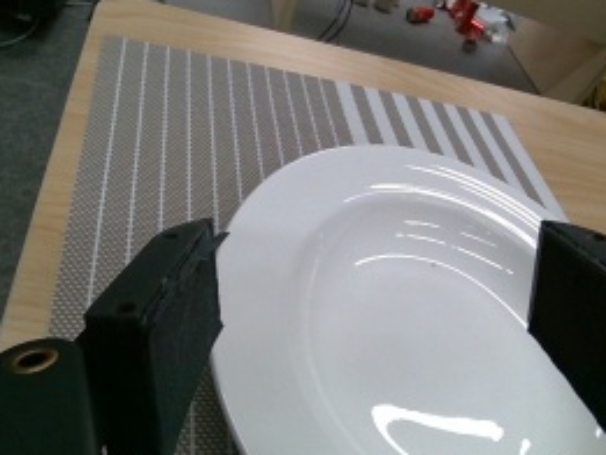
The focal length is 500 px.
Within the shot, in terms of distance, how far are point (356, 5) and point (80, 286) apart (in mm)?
2126

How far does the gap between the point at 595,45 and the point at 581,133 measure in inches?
67.87

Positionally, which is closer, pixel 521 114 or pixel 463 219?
pixel 463 219

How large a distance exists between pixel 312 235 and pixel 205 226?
0.116 m

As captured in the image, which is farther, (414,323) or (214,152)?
(214,152)

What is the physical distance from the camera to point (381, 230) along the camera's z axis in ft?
0.784

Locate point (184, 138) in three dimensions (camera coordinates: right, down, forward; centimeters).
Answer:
(-6.3, -4.8, 27.1)

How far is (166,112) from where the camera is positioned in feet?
0.916

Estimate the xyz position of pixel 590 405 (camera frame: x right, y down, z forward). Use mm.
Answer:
(47, 29, 80)

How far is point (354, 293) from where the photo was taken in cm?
22.1

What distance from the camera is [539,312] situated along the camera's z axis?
9.5 cm

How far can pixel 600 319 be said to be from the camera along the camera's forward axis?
77 mm

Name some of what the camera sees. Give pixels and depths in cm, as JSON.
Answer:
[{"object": "plate", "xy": [398, 305], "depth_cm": 23.2}]

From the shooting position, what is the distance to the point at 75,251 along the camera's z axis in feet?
0.692

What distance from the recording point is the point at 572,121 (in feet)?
1.425

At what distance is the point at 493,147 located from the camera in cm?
36.3

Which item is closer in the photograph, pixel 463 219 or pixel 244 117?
pixel 463 219

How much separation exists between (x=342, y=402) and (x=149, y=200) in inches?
4.98
